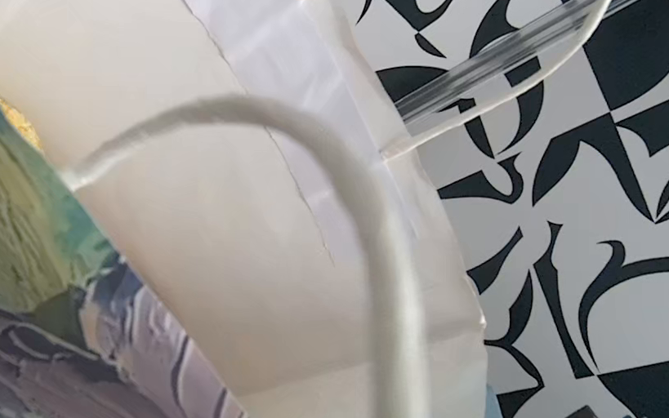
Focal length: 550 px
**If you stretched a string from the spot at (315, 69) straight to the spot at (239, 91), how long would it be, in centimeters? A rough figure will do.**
3 cm

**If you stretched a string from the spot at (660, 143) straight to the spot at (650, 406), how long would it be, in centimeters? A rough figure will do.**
34 cm

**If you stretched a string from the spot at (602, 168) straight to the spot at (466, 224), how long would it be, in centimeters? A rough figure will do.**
20 cm

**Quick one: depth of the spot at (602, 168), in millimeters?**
877 mm

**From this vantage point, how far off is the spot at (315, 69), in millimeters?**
220 mm

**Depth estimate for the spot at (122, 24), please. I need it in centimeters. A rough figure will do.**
22 cm

